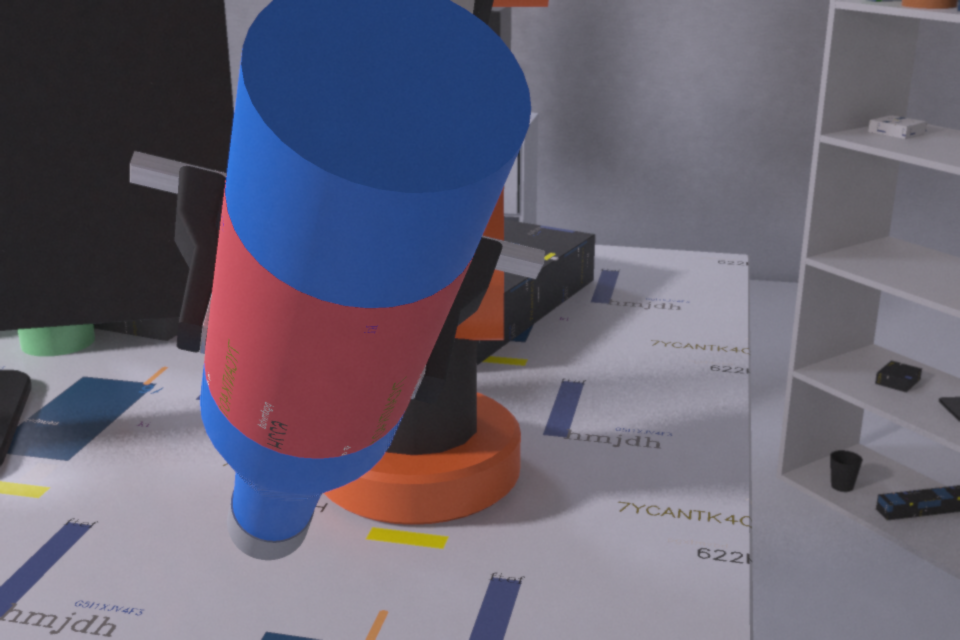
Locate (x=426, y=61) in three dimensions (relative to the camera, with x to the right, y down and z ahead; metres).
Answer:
(-0.011, -0.054, 0.230)

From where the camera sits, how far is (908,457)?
2678 millimetres

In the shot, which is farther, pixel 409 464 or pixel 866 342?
pixel 866 342

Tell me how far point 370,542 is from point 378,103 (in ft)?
1.568

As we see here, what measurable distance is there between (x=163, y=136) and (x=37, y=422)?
23.6cm

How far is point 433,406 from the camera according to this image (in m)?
0.679

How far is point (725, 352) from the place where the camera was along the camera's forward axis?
0.922 meters

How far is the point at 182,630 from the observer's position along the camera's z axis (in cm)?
58.5

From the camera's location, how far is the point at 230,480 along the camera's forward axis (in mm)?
730

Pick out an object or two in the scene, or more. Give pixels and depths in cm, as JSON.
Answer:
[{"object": "bottle", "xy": [345, 238], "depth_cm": 22.1}]

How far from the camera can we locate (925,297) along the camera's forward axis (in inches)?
84.76

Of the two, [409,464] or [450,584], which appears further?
[409,464]

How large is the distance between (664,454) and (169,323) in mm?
443

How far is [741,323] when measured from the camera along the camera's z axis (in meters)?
0.981

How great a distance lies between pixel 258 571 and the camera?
0.635 m

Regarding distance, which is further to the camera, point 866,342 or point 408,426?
point 866,342

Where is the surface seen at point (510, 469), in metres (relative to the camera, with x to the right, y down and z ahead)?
(0.019, 0.095, 0.703)

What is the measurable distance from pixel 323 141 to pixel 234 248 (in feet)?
0.157
